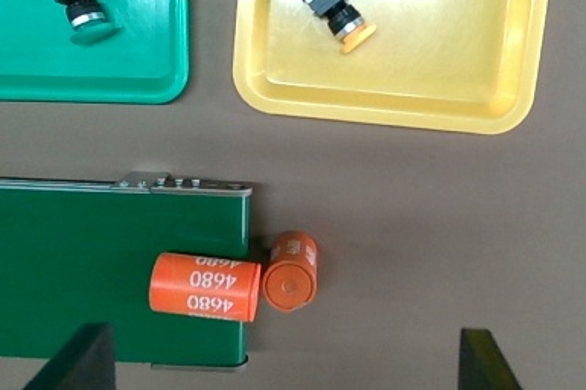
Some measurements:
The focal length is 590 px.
Operator: Operator check: the orange cylinder located at (191, 285) left or right of TCP?
Robot: left
Operator: How far does the hand have to reach forward to get level with the orange cylinder located at (191, 285)? Give it in inches.
Robot: about 11.3 inches
